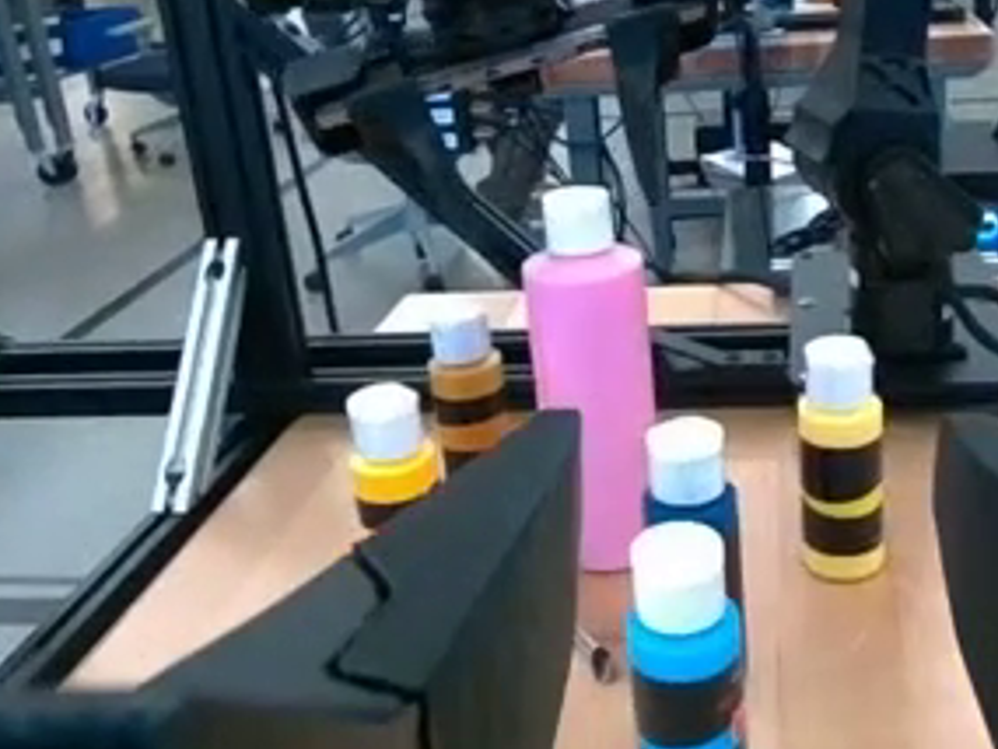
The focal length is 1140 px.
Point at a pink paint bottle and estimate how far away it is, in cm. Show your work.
Pixel: (586, 334)
Opposite edges: (573, 187), (618, 569)
Size in pixels = sqrt((618 - 573)^2 + (569 - 187)^2) = 385 px
Real size ≈ 16.5 cm
Distance = focal length * real size / size in pixels = 1140 * 16.5 / 385 = 48.9 cm
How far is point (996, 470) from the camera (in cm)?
9.1
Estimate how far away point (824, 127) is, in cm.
58.0
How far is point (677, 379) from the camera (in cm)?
62.9
